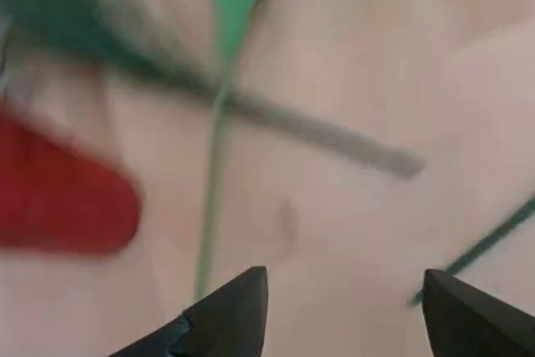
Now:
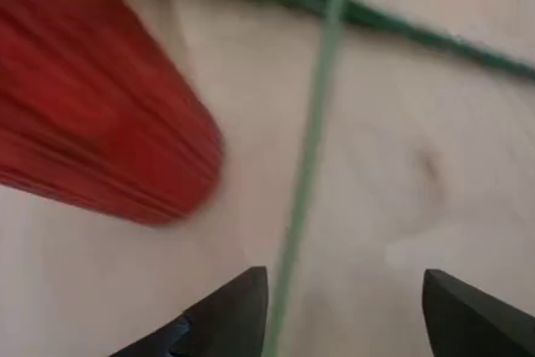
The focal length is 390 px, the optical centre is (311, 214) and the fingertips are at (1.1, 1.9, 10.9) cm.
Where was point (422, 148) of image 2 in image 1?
[288, 204]
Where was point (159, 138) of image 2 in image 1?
[91, 193]
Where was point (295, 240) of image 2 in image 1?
[205, 272]
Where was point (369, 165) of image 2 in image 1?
[252, 216]
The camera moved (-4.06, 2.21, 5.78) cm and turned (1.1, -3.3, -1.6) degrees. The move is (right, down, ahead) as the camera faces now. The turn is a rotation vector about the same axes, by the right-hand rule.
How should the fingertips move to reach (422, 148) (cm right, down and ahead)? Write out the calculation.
Match in image 1: (288, 204)
Lens distortion: small
Without the rotation = (288, 204) rotated by (-1.1, 3.3, 1.6) degrees = (311, 211)
Disparity in x = 311 - 422 = -111 px
Pixels from centre = 311 - 311 = 0 px
Depth = (focal length · move right - pixels from centre · move ahead) / disparity = (390 · (-4.06) - 0 · 5.78) / (-111) = (-1583.4 - 0) / (-111) = -1583.4 / (-111) = 14.3 cm
Right of the camera = (x - centre x) · depth / focal length = (422 - 311) · 14.3 / 390 = 4.1 cm
Down from the camera = (y - centre y) · depth / focal length = (148 - 214) · 14.3 / 390 = -2.4 cm
From the fingertips = (right, down, depth) - fingertips = (4.1, -2.4, 14.3) - (1.1, 1.9, 10.9) = (3.0, -4.3, 3.4) cm
Between the fingers? no
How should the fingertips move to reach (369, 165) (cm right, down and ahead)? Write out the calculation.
Match in image 1: (252, 216)
Lens distortion: small
Without the rotation = (252, 216) rotated by (-1.1, 3.3, 1.6) degrees = (275, 222)
Disparity in x = 275 - 369 = -94 px
Pixels from centre = 275 - 311 = -36 px
Depth = (focal length · move right - pixels from centre · move ahead) / disparity = (390 · (-4.06) - (-36) · 5.78) / (-94) = (-1583.4 - (-208.08)) / (-94) = -1375.32 / (-94) = 14.6 cm
Right of the camera = (x - centre x) · depth / focal length = (369 - 311) · 14.6 / 390 = 2.2 cm
Down from the camera = (y - centre y) · depth / focal length = (165 - 214) · 14.6 / 390 = -1.8 cm
From the fingertips = (right, down, depth) - fingertips = (2.2, -1.8, 14.6) - (1.1, 1.9, 10.9) = (1.1, -3.7, 3.7) cm
Between the fingers? no
